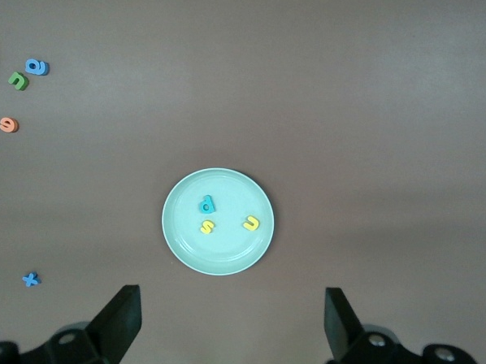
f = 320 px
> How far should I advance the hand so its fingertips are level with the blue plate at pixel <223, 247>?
41 cm
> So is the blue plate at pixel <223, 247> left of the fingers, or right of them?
Left
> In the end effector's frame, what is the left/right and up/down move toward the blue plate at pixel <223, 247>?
Left 5 cm; down 11 cm
